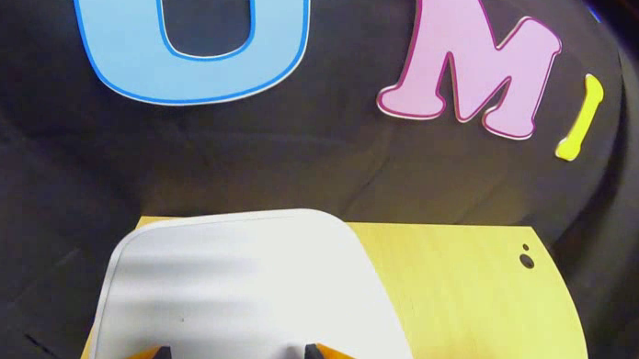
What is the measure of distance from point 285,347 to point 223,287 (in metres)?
0.069

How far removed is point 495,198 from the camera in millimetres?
640

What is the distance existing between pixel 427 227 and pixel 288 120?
49.6 cm

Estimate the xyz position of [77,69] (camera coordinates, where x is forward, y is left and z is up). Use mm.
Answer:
(269, 296, 191)

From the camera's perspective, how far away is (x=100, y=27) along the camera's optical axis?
0.783 ft

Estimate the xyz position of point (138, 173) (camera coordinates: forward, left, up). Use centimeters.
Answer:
(45.0, 31.5, 2.4)

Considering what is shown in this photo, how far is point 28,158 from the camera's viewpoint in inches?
13.09

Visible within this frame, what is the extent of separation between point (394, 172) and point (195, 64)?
38.8 cm

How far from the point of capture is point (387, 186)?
0.574 metres

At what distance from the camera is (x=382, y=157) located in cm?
50.4

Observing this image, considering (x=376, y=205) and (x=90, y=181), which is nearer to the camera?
(x=90, y=181)

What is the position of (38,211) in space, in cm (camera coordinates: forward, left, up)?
(39.8, 57.0, -4.5)

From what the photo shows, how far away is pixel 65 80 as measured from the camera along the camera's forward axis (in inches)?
10.72

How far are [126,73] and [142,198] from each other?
313 millimetres

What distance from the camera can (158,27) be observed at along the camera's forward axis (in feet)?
0.880

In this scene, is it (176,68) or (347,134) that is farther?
(347,134)

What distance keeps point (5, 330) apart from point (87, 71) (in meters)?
0.694

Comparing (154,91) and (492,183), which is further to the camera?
(492,183)

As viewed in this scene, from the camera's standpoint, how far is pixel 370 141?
1.552 feet

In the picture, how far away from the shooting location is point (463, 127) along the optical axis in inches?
18.57

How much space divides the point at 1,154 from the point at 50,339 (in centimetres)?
59.9
